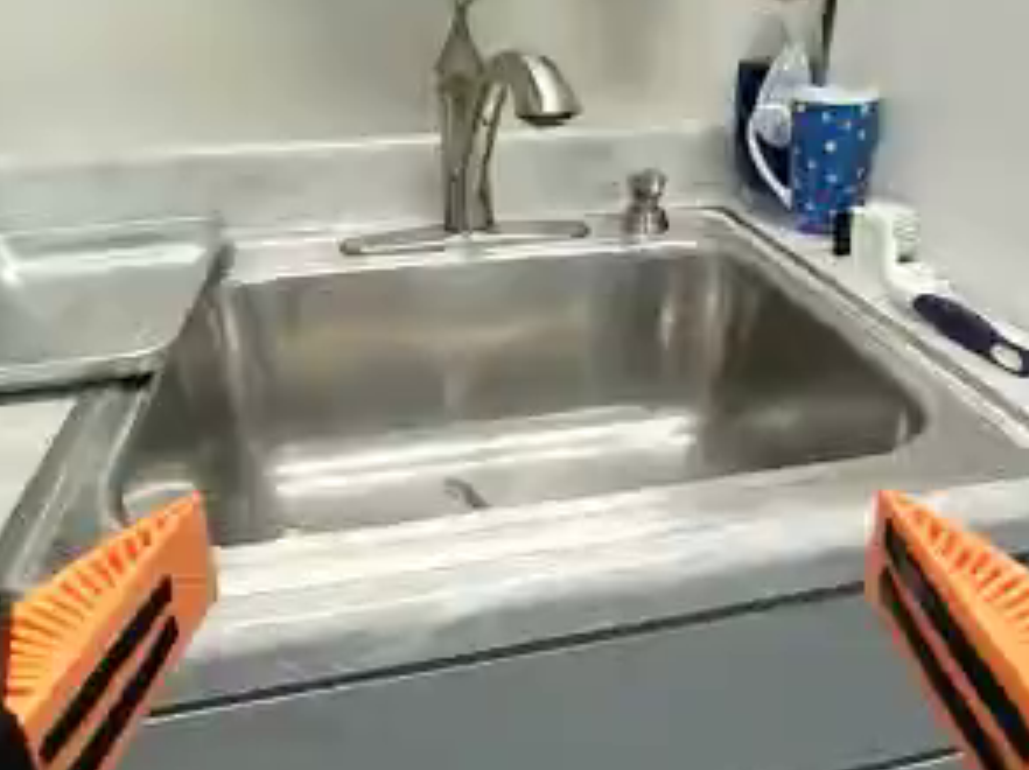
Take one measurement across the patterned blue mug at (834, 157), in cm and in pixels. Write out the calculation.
Actual size ~ 10.7 cm
Edges: (792, 115), (866, 189)
Size in the image = sqrt((866 - 792)**2 + (189 - 115)**2) = 105 px
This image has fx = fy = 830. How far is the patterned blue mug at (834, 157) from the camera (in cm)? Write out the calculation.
Distance = focal length * actual size / size in the image = 830 * 10.7 / 105 = 84.6 cm
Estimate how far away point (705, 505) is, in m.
0.473
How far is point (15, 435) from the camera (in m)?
0.542
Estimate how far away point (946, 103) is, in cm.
74.6
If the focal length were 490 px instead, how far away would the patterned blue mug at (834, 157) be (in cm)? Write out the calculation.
Distance = focal length * actual size / size in the image = 490 * 10.7 / 105 = 49.9 cm
